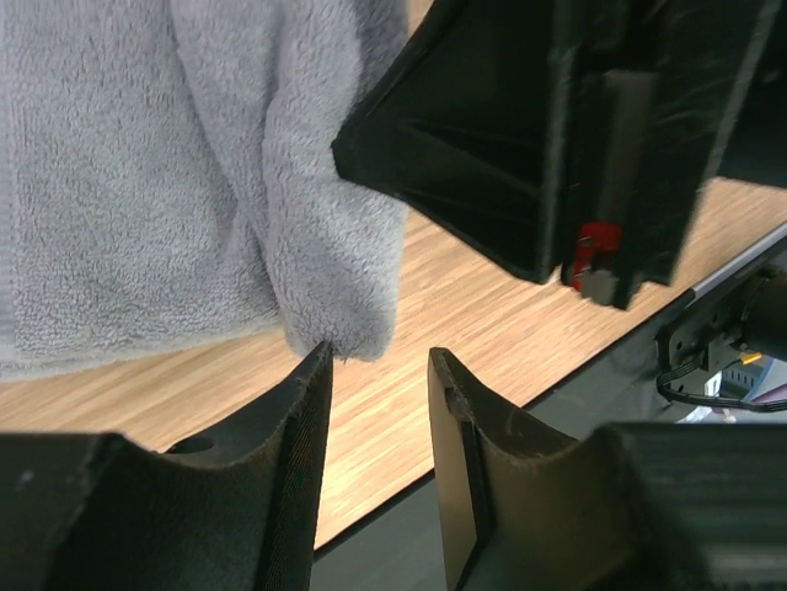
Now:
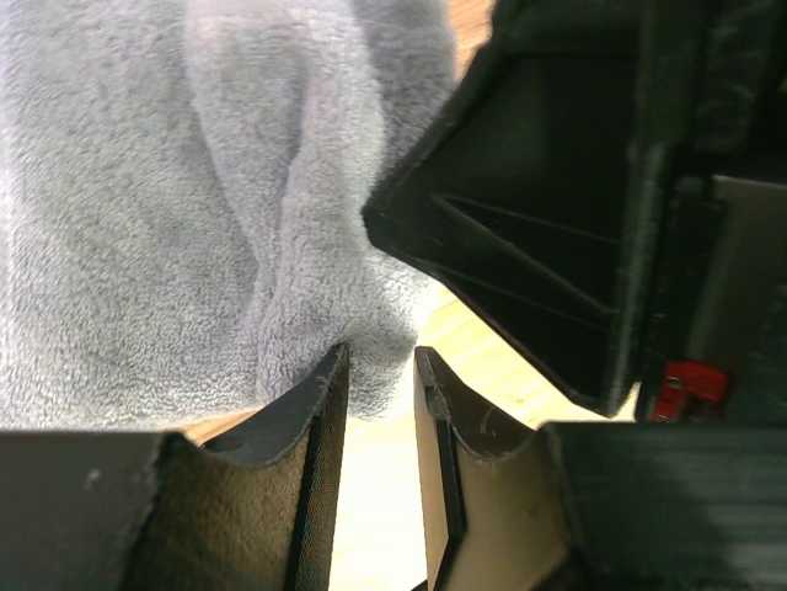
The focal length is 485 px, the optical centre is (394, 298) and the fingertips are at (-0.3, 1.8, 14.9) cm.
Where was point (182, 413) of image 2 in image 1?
[173, 334]
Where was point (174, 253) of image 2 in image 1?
[159, 192]
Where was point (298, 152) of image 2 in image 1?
[274, 95]
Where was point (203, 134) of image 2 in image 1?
[186, 82]
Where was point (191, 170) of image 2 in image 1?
[173, 117]
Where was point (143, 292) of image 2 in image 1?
[134, 227]
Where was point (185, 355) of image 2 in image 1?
[173, 284]
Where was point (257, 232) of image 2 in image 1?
[236, 172]
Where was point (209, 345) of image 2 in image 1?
[194, 276]
